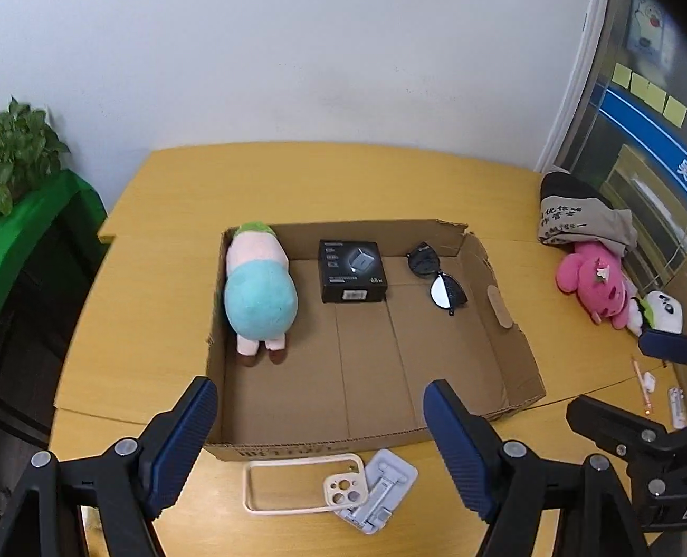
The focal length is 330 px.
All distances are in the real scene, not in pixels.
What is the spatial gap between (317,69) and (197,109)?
339mm

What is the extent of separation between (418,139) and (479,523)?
37.00 inches

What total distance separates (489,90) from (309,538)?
1.08 metres

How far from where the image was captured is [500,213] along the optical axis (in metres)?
0.76

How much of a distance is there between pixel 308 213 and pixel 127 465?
0.63 m

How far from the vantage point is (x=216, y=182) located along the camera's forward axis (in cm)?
70.9

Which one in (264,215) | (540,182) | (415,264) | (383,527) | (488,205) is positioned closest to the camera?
(383,527)

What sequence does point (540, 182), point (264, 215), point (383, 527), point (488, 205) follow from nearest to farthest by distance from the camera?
1. point (383, 527)
2. point (264, 215)
3. point (488, 205)
4. point (540, 182)

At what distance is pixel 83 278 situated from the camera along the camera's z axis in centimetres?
104.2

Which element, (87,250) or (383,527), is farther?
(87,250)

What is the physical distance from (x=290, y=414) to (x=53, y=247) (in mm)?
1142

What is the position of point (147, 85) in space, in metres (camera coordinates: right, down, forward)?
(-0.506, -0.524, 0.634)

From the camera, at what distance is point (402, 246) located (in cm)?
58.2

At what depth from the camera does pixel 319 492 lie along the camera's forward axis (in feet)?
1.09

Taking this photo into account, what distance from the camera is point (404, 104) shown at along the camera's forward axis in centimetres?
79.9

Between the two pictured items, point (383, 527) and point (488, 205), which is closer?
point (383, 527)

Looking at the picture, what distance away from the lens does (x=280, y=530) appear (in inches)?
11.62

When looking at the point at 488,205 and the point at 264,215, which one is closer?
the point at 264,215

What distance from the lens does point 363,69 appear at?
0.71m

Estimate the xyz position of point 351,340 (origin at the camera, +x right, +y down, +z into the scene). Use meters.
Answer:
(0.013, 0.091, 0.473)

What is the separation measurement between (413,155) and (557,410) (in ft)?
2.49

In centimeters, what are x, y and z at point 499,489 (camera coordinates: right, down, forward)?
(4.0, 5.2, 6.2)

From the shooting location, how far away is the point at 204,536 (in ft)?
0.89
